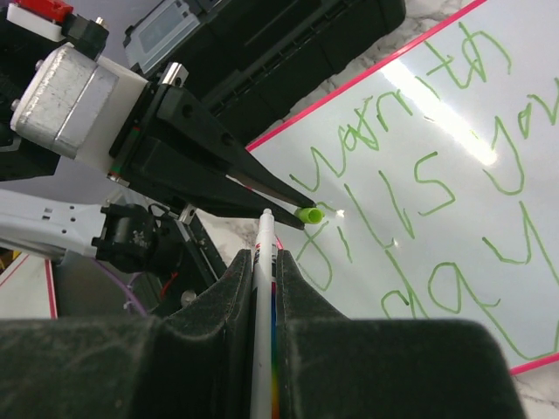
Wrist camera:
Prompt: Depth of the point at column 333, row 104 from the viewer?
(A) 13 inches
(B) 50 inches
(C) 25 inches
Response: A

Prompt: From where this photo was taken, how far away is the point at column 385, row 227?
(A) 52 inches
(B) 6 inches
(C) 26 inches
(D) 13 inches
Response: D

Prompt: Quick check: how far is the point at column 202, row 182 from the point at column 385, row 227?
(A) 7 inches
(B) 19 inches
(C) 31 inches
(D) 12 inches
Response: A

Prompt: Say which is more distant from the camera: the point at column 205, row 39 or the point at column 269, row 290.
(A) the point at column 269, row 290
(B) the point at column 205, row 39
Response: B

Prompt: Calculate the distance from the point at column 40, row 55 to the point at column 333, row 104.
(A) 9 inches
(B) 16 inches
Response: A

